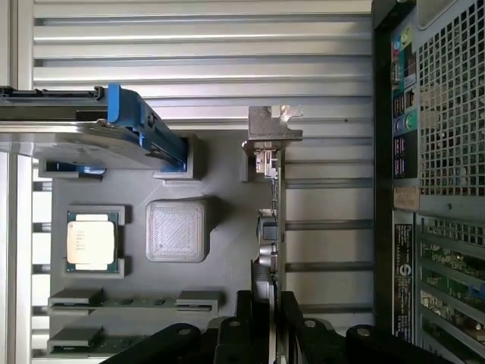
A grasp on the ribbed square block requires a jaw opening of about 0.028 m.
The distance between the lens and the matte grey moulded tray is 0.278 m.
Of the square metal-lidded processor and the silver hard drive, the one with the larger depth is the square metal-lidded processor.
